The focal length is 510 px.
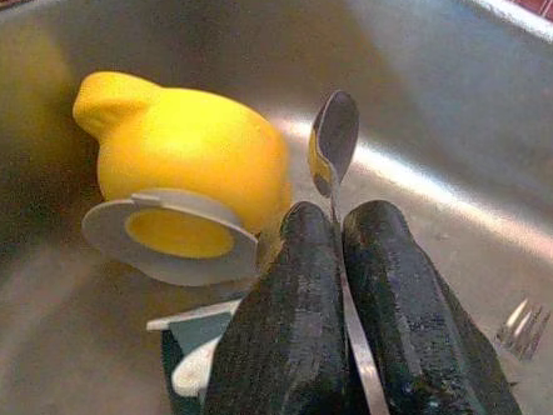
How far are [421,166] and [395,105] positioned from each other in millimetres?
48

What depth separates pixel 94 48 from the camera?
24.2cm

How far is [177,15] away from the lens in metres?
0.278

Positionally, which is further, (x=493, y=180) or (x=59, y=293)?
(x=493, y=180)

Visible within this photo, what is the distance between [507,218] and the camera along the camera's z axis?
33.6cm

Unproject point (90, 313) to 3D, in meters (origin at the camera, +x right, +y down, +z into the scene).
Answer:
(-0.097, 0.055, 0.270)

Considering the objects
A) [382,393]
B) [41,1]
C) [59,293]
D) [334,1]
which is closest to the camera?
[382,393]

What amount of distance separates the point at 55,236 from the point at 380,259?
23.2 cm

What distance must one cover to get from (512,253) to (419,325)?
12.03 inches

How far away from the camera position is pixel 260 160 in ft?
0.854

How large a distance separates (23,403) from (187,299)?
0.295 ft

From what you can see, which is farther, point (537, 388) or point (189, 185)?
point (537, 388)

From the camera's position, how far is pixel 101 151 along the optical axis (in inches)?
9.60

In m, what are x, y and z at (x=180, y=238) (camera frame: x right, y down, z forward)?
(-0.049, 0.015, 0.261)

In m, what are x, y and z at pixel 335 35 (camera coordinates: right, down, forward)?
(0.038, -0.111, 0.321)

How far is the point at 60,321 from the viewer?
0.263m

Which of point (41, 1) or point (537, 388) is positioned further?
point (537, 388)

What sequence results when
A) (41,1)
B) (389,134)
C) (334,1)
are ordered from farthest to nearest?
(389,134)
(334,1)
(41,1)

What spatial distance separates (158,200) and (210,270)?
0.215 ft

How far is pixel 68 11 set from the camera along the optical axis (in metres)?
0.222

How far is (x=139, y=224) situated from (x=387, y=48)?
7.28 inches

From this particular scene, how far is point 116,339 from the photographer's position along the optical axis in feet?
0.868

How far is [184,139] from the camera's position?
0.784 ft
